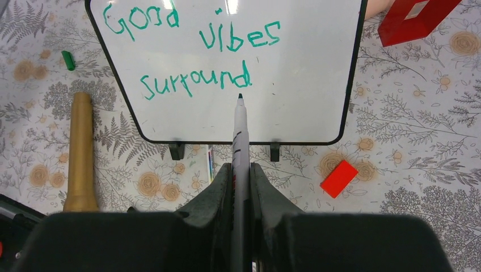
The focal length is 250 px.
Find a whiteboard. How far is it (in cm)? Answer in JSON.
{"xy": [276, 46], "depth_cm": 26.9}
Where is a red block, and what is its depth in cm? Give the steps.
Pixel: (345, 172)
Edges: (327, 192), (351, 165)
Size in pixels = √((351 − 327)² + (192 − 165)²) = 36 px
True size ≈ 5.0 cm
Depth = focal length × true size ÷ size in pixels = 250 × 5.0 ÷ 36 = 34.7 cm
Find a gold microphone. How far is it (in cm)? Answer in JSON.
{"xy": [80, 201], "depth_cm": 37.1}
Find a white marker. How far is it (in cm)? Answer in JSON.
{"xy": [241, 158], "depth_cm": 13.5}
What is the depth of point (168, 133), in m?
0.37
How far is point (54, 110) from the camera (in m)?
0.45
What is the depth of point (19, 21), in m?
0.51
